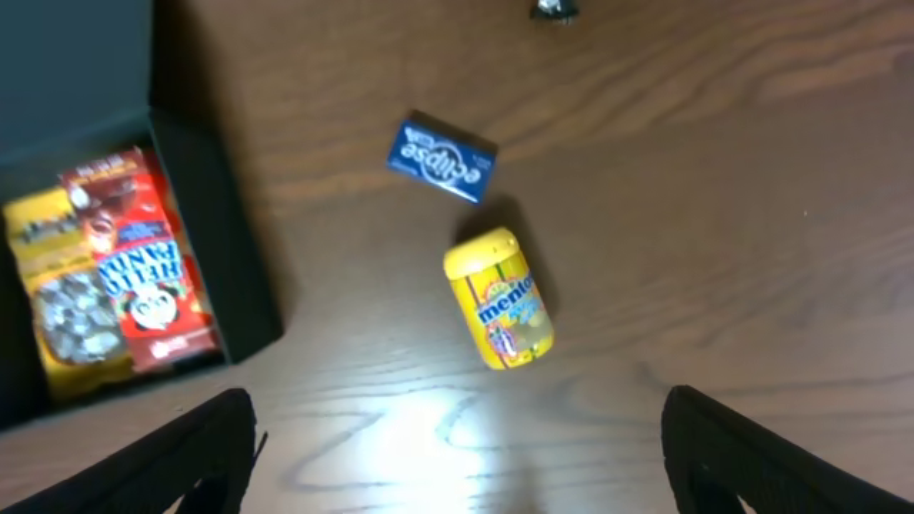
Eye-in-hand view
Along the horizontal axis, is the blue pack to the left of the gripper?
Yep
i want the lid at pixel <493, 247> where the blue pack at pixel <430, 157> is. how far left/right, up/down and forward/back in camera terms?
Left 44 millimetres, up 68 millimetres, forward 28 millimetres
